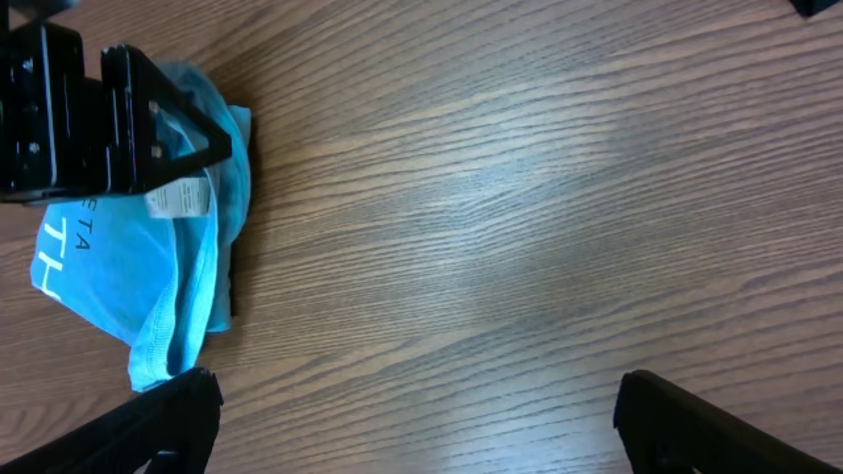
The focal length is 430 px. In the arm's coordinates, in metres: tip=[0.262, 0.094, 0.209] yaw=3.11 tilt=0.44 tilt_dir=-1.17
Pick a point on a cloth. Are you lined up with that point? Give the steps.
Cloth: pixel (133, 267)
Where the gripper would land: (478, 274)
Error right in the image: about -0.250 m
Error up in the image: about 0.003 m
Image right, in the arm's axes = (cos(yaw), sin(yaw)) = (cos(3.11), sin(3.11)) = (-1.000, 0.032)
Image up, in the arm's axes = (-sin(yaw), cos(yaw)) = (-0.032, -1.000)
Move = error right * image right + error up * image up = -0.250 * (-1.000, 0.032) + 0.003 * (-0.032, -1.000) = (0.250, -0.011) m
New position = tip + move = (0.262, 0.094) + (0.250, -0.011) = (0.512, 0.083) m
Distance to move = sqrt(0.250^2 + (-0.011)^2) = 0.250 m
Lined up (within 0.02 m)? 0.250 >= 0.02, so no
